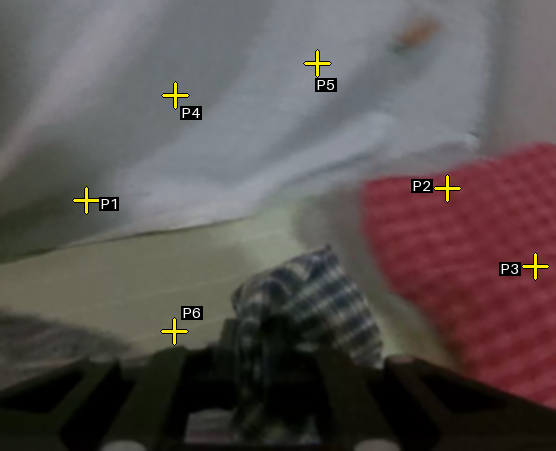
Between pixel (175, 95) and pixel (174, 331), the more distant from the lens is pixel (175, 95).
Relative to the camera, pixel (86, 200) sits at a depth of 39.7 cm.
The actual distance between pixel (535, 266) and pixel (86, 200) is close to 38.6 cm.
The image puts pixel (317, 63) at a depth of 40.0 cm.
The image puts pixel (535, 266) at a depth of 21.4 cm.
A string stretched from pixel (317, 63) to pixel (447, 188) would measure 19.8 cm.
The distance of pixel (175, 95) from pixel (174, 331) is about 20.8 cm.
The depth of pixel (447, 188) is 27.4 cm.
